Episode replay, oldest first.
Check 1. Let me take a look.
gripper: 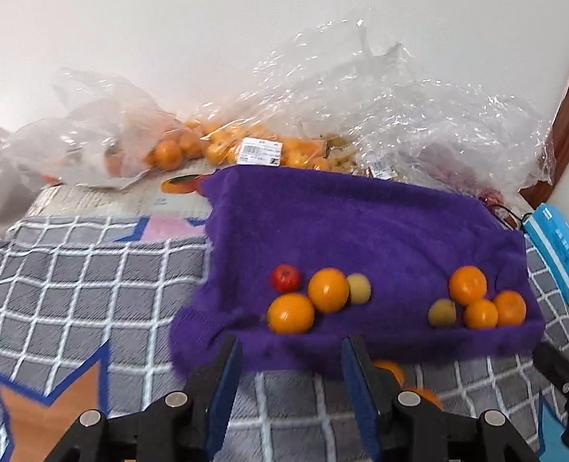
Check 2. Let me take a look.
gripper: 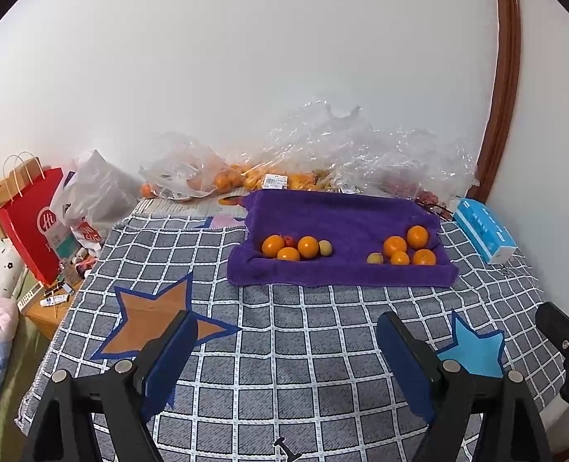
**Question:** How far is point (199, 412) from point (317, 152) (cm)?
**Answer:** 52.5 cm.

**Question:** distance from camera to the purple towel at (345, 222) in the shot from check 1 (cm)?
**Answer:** 32.3 cm.

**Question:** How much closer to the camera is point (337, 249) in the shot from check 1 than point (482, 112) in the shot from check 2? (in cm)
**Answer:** 23.6 cm.

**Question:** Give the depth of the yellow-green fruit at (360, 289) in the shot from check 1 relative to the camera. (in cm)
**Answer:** 23.5 cm.

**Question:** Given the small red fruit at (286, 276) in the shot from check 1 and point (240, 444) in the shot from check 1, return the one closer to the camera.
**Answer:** Point (240, 444) in the shot from check 1.

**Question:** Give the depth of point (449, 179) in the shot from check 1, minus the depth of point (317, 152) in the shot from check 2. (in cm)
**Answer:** -17.8 cm.

